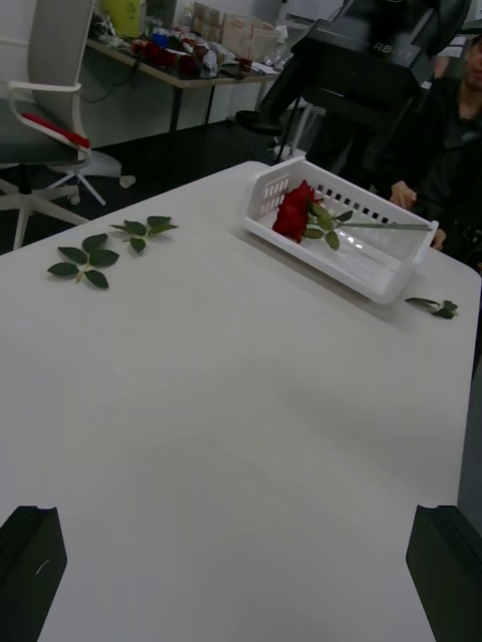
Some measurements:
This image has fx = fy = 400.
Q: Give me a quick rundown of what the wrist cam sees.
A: A white table fills most of the view, with a red rose lying in a white plastic basket near the far edge and loose green leaf sprigs on the tabletop. Dark gripper fingers show at the bottom corners, and a person in dark clothes is at the right by some black equipment. Behind the table there's an office chair and a cluttered desk.
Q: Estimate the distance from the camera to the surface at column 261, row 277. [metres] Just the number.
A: 0.748
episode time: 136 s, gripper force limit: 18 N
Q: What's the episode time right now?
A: The episode time is 136 s.
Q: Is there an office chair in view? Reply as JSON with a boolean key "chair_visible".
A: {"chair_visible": true}
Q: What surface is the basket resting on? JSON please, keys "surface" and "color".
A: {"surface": "table", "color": "white"}
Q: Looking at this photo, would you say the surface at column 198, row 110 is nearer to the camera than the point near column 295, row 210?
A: no
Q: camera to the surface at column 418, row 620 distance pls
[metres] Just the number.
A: 0.383
